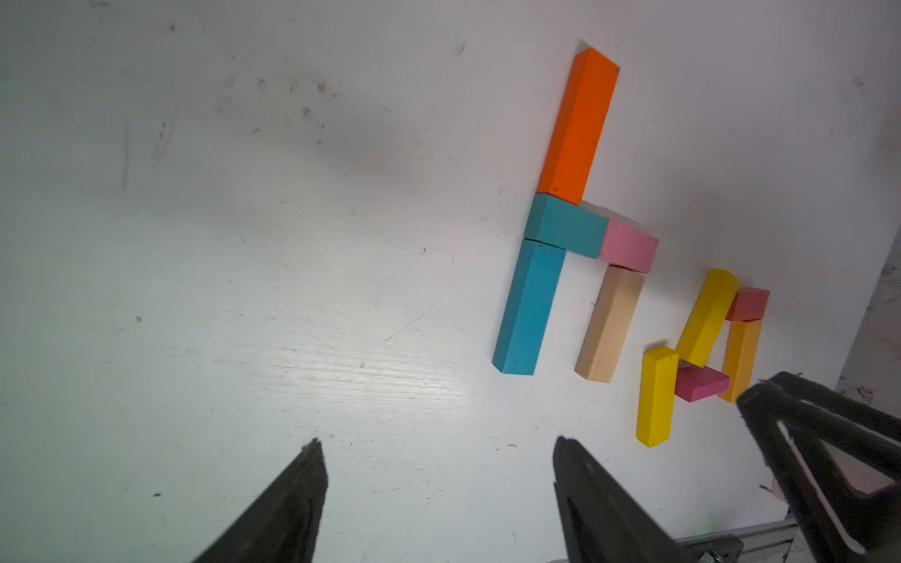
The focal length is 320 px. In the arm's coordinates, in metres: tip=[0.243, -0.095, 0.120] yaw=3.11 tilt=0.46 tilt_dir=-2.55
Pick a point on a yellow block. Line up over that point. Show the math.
Yellow block: at (721, 286)
Going straight down, the gripper lands at: (379, 328)
Error right in the image ≈ 0.320 m
Error up in the image ≈ -0.001 m
Image right, in the arm's axes = (cos(yaw), sin(yaw)) = (cos(3.11), sin(3.11)) = (-1.000, 0.032)
Image up, in the arm's axes = (-sin(yaw), cos(yaw)) = (-0.032, -1.000)
Move = error right * image right + error up * image up = 0.320 * (-1.000, 0.032) + (-0.001) * (-0.032, -1.000) = (-0.320, 0.011) m
New position = tip + move = (0.243, -0.095) + (-0.320, 0.011) = (-0.077, -0.084) m
Distance to move = sqrt((-0.320)^2 + 0.011^2) = 0.320 m
Already lined up (within 0.02 m)? 0.320 >= 0.02, so no
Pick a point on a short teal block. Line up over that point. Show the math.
Short teal block: at (536, 276)
Going straight down, the gripper lands at: (379, 328)
Error right in the image ≈ 0.106 m
Error up in the image ≈ 0.024 m
Image right, in the arm's axes = (cos(yaw), sin(yaw)) = (cos(3.11), sin(3.11)) = (-1.000, 0.032)
Image up, in the arm's axes = (-sin(yaw), cos(yaw)) = (-0.032, -1.000)
Move = error right * image right + error up * image up = 0.106 * (-1.000, 0.032) + 0.024 * (-0.032, -1.000) = (-0.107, -0.021) m
New position = tip + move = (0.243, -0.095) + (-0.107, -0.021) = (0.136, -0.116) m
Distance to move = sqrt((-0.107)^2 + (-0.021)^2) = 0.109 m
Already lined up (within 0.02 m)? 0.109 >= 0.02, so no
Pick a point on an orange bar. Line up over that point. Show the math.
Orange bar: at (592, 75)
Going straight down, the gripper lands at: (379, 328)
Error right in the image ≈ 0.140 m
Error up in the image ≈ 0.147 m
Image right, in the arm's axes = (cos(yaw), sin(yaw)) = (cos(3.11), sin(3.11)) = (-1.000, 0.032)
Image up, in the arm's axes = (-sin(yaw), cos(yaw)) = (-0.032, -1.000)
Move = error right * image right + error up * image up = 0.140 * (-1.000, 0.032) + 0.147 * (-0.032, -1.000) = (-0.145, -0.143) m
New position = tip + move = (0.243, -0.095) + (-0.145, -0.143) = (0.098, -0.238) m
Distance to move = sqrt((-0.145)^2 + (-0.143)^2) = 0.204 m
Already lined up (within 0.02 m)? 0.204 >= 0.02, so no
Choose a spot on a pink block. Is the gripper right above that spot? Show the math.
Pink block: at (630, 247)
Going straight down, the gripper lands at: (379, 328)
Error right in the image ≈ 0.194 m
Error up in the image ≈ 0.039 m
Image right, in the arm's axes = (cos(yaw), sin(yaw)) = (cos(3.11), sin(3.11)) = (-1.000, 0.032)
Image up, in the arm's axes = (-sin(yaw), cos(yaw)) = (-0.032, -1.000)
Move = error right * image right + error up * image up = 0.194 * (-1.000, 0.032) + 0.039 * (-0.032, -1.000) = (-0.195, -0.033) m
New position = tip + move = (0.243, -0.095) + (-0.195, -0.033) = (0.048, -0.128) m
Distance to move = sqrt((-0.195)^2 + (-0.033)^2) = 0.198 m
Lined up (within 0.02 m)? 0.198 >= 0.02, so no
